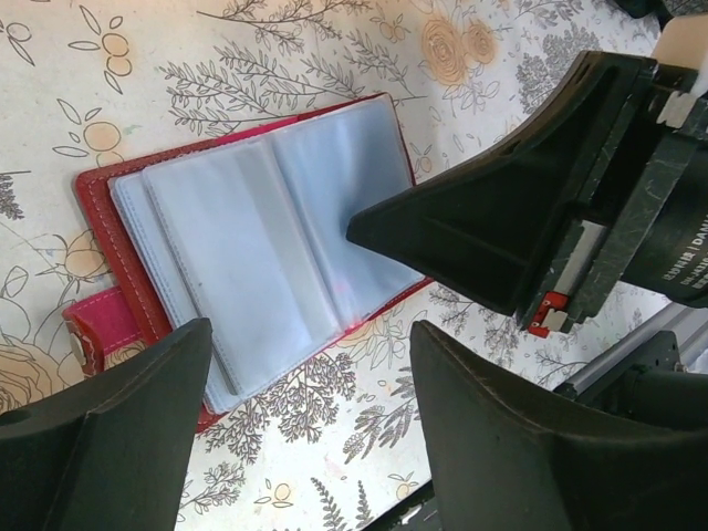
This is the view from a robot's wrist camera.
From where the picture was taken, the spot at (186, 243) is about 6.8 inches away.
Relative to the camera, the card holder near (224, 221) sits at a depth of 7.2 inches.
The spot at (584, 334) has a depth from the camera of 14.7 inches.
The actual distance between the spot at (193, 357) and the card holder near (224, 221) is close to 2.8 inches.
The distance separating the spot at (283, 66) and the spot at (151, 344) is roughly 5.5 inches.
